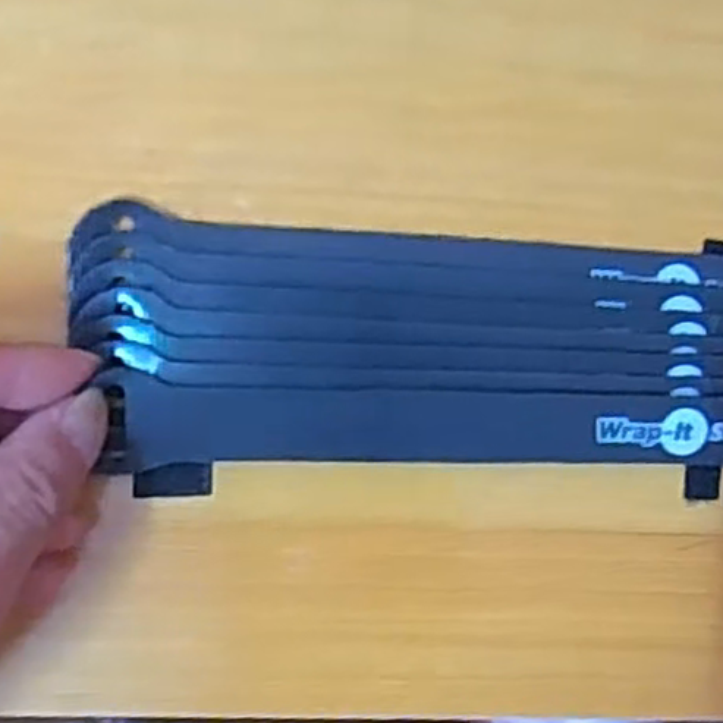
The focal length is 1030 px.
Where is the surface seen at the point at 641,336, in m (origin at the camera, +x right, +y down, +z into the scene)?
(0.075, -0.007, 0.273)

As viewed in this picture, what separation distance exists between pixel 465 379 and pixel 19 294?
0.375ft

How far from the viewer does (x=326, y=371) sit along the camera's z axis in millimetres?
272

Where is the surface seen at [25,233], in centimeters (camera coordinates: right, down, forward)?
(-8.3, -3.2, 26.6)

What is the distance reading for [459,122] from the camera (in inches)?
10.79

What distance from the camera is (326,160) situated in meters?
0.274

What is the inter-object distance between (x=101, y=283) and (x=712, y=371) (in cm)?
16.0

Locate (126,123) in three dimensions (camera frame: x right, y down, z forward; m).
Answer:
(-0.059, -0.060, 0.268)

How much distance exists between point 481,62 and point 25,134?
0.389ft

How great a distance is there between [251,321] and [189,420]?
29 millimetres

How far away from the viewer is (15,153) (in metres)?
0.267

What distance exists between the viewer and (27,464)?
23.2cm

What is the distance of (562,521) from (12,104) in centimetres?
17.8

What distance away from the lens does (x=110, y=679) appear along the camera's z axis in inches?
10.21

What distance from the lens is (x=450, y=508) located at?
0.276m

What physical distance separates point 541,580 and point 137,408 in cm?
11.5

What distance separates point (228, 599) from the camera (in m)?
0.269

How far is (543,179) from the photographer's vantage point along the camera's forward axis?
27.6cm
